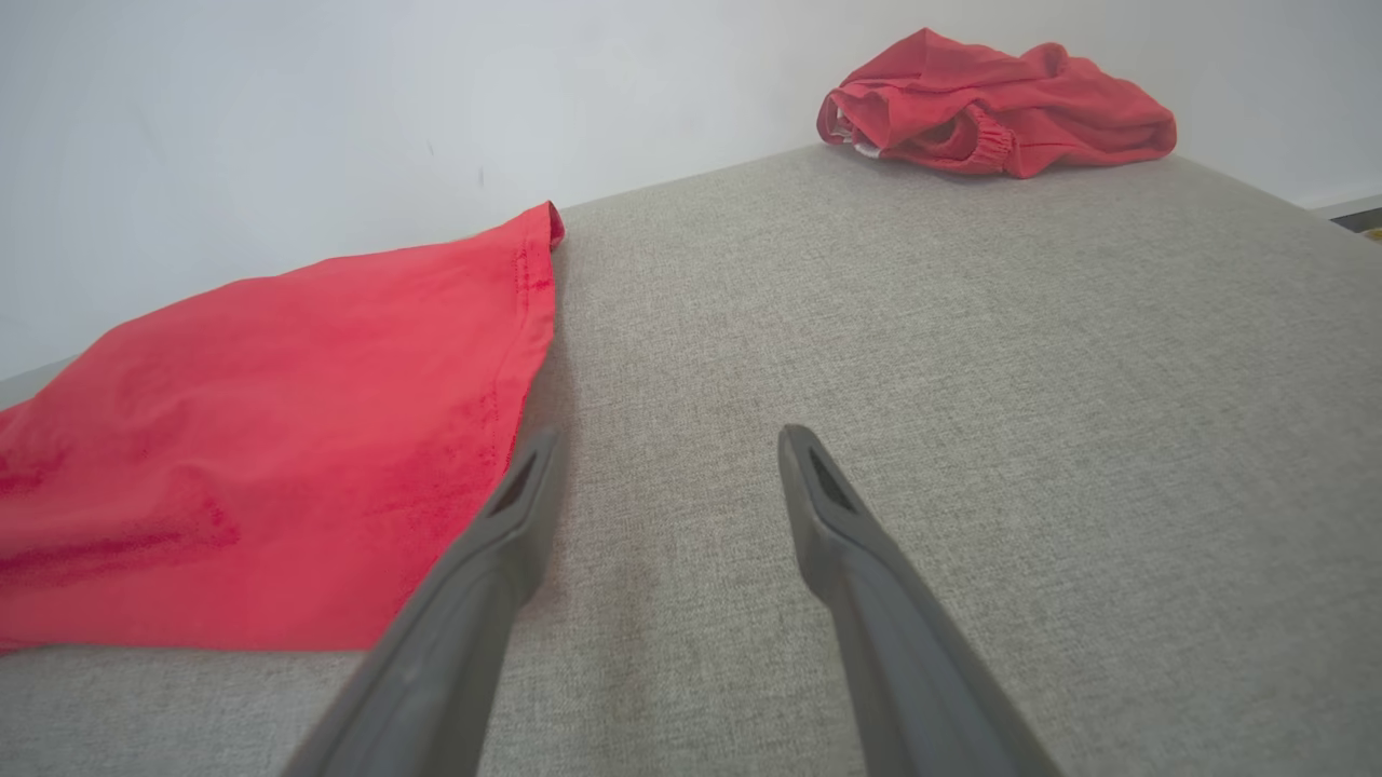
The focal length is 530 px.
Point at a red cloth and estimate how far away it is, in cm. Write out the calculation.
Pixel: (962, 109)
Endpoints: (835, 88), (1174, 127)
Size in the image = √((1174 - 835)² + (127 - 88)²) = 341 px
True size ≈ 18.5 cm
Depth = focal length · true size / size in the image = 530 · 18.5 / 341 = 28.8 cm
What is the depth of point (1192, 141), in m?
0.557
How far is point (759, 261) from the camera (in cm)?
25.4
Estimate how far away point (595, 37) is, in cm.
45.5
